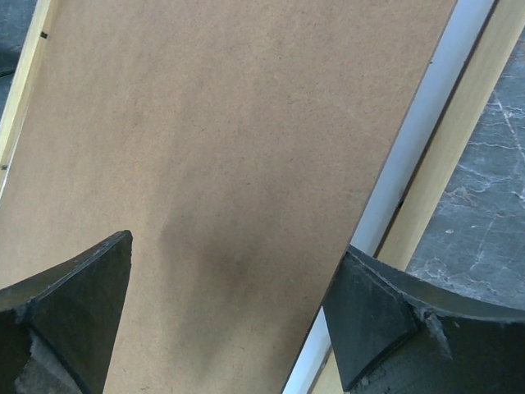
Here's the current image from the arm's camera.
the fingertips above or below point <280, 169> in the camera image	below
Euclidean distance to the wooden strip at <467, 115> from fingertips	14.7 centimetres
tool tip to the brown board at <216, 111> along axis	4.6 centimetres
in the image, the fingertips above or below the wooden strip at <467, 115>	below
